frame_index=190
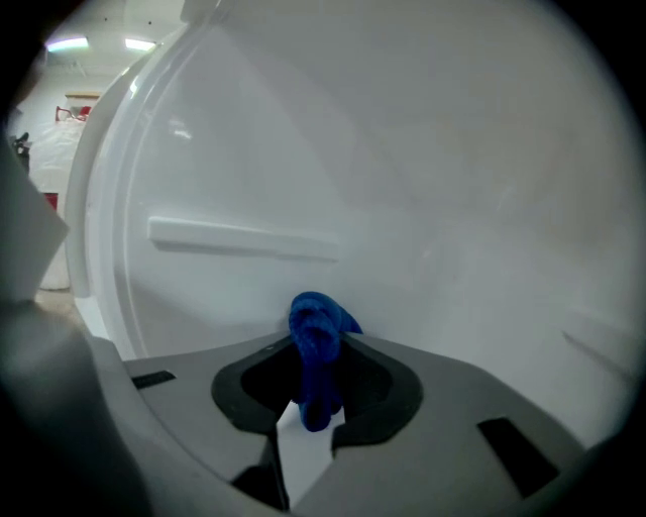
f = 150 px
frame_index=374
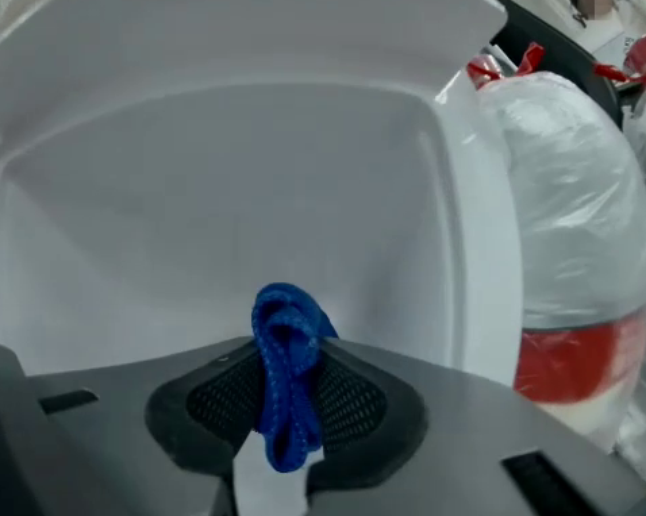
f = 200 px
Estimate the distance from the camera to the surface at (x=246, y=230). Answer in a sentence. It's about 208 millimeters away.
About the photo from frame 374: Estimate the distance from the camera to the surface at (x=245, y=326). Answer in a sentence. It's about 209 millimeters away.
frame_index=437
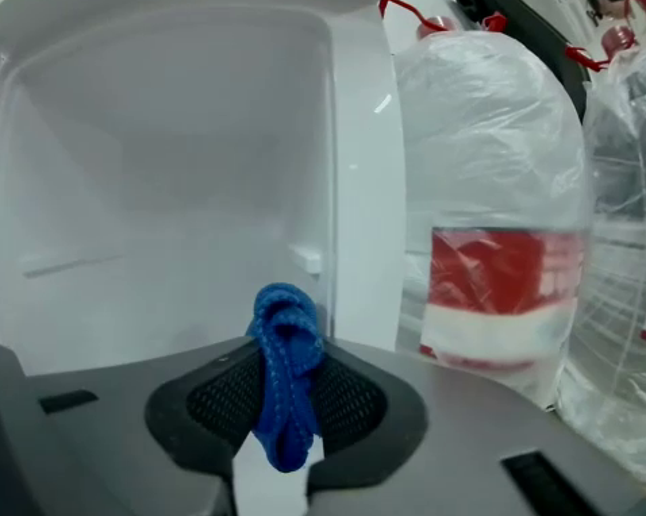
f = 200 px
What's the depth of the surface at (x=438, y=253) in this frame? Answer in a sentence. I'd estimate 139 millimeters.
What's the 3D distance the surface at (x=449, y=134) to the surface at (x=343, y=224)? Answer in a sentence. The distance is about 105 millimeters.
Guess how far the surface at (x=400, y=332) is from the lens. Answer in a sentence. That's 164 millimeters.
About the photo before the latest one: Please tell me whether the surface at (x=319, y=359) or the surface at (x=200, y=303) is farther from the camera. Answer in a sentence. The surface at (x=200, y=303) is deeper.
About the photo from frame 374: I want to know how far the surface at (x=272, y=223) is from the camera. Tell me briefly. Estimated at 213 millimeters.
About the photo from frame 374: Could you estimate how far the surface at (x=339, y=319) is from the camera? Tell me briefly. 215 millimeters from the camera.
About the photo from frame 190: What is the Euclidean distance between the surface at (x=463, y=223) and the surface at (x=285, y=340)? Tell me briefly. Roughly 145 millimeters in a straight line.
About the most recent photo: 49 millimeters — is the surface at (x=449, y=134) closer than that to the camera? No
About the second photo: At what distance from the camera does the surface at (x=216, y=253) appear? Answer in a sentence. It's roughly 199 millimeters from the lens.
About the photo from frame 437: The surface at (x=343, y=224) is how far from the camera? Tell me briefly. 96 millimeters, roughly.
